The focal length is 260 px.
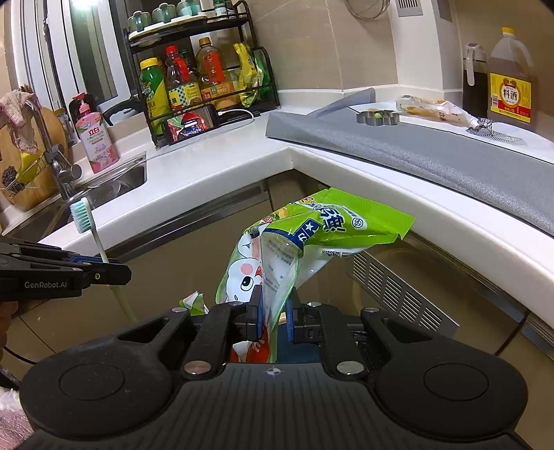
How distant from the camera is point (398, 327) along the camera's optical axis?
75mm

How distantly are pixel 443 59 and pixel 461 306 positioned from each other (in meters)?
0.60

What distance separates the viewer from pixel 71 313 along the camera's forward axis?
33.8cm

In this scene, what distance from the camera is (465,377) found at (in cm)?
4.3

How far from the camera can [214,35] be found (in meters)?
0.75

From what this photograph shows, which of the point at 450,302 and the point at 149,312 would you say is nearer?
the point at 450,302

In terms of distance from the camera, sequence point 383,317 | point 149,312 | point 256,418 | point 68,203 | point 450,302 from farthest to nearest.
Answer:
point 68,203 > point 149,312 > point 450,302 > point 383,317 > point 256,418

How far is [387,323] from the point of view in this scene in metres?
0.08

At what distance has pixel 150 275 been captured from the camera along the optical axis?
0.40 metres

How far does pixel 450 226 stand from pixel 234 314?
7.79 inches

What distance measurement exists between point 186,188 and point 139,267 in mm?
158

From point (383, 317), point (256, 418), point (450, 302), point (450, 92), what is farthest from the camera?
point (450, 92)

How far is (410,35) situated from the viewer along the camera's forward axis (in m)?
0.47

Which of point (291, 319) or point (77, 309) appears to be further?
point (77, 309)

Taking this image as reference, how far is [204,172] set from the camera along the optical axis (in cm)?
39.0

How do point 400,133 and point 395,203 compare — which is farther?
point 400,133

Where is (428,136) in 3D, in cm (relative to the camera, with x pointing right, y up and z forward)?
(24.0, 14.8, 33.7)

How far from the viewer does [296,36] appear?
55.9 centimetres

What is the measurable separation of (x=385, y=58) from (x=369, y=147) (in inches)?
18.77

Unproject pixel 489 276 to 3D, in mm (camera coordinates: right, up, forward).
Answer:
(182, -39, 163)

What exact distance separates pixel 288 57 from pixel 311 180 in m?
0.47

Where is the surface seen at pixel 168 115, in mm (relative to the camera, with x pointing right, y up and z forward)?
(-307, 330, 644)

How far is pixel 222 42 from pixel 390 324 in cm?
103.3
